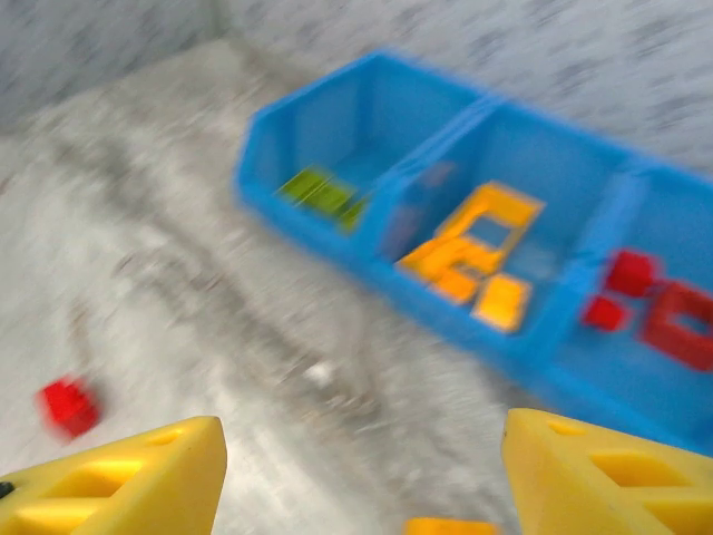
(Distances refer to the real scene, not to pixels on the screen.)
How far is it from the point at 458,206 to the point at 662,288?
8.28 inches

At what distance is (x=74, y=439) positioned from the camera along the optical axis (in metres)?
0.31

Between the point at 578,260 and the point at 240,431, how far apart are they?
0.27 m

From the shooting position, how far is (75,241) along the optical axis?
1.396 feet

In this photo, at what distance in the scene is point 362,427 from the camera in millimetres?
329

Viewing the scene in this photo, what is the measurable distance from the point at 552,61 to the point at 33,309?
609mm

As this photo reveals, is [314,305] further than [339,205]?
No

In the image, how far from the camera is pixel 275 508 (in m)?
0.29

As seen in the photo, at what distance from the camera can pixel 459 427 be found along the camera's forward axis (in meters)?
0.33

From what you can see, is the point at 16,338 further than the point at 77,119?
No

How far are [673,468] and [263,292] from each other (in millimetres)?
364

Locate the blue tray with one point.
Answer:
(384,162)

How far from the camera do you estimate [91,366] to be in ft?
1.13

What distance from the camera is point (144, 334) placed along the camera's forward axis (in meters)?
0.36

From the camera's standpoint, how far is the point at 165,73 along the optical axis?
2.151 ft

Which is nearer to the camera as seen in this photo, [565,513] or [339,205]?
[565,513]

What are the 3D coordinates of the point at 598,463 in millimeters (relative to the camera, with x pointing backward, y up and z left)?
(-70, -32, -39)

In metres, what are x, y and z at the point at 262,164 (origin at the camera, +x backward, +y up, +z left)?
(-0.417, 0.099, 0.092)

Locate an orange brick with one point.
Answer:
[451,526]
